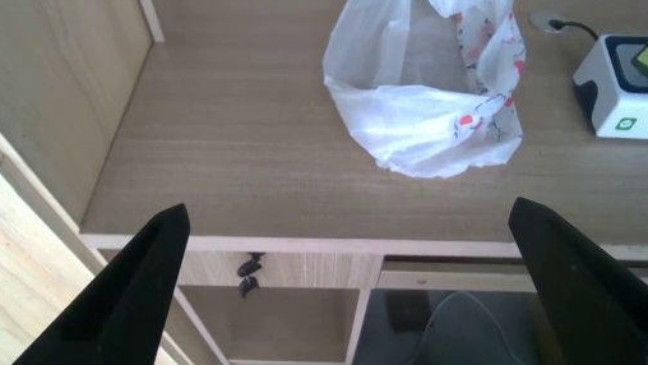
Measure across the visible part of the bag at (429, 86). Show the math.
Actual span ~ 20.8 cm
Opposite edges: (327, 86), (514, 86)
Span in pixels = 514 - 327 = 187 px
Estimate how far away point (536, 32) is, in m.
0.62
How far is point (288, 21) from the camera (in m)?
0.64
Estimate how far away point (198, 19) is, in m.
0.63
